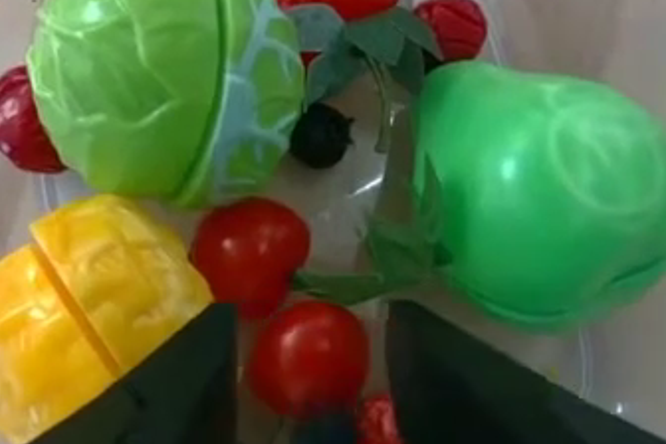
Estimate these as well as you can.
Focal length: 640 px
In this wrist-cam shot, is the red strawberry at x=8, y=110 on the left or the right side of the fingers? left
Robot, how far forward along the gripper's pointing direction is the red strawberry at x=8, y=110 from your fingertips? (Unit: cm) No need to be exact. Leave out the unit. 4
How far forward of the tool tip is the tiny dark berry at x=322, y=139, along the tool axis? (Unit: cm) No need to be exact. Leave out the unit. 4
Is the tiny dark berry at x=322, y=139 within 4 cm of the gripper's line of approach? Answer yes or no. Yes
